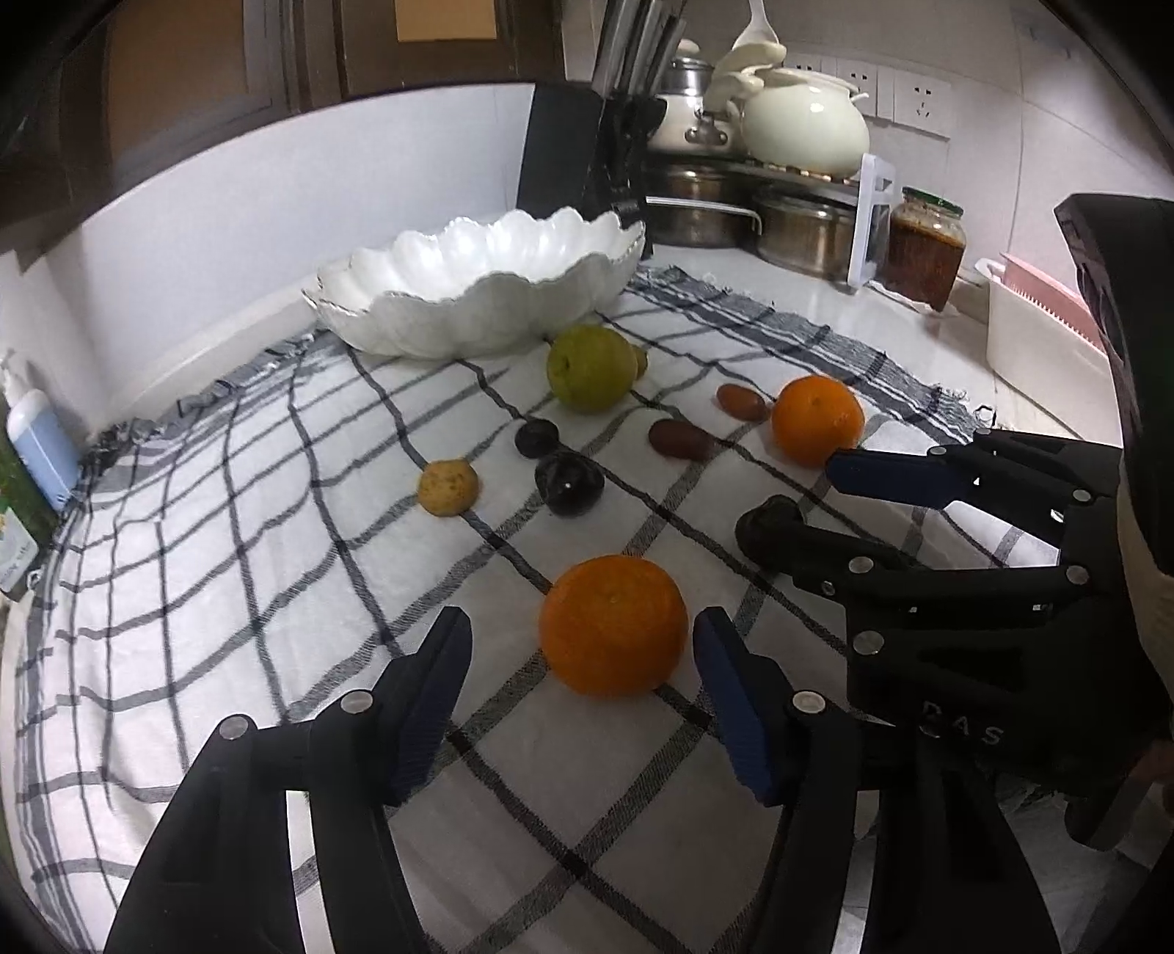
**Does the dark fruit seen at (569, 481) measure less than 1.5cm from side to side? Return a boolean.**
False

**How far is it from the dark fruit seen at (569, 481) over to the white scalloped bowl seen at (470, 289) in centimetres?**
13.2cm

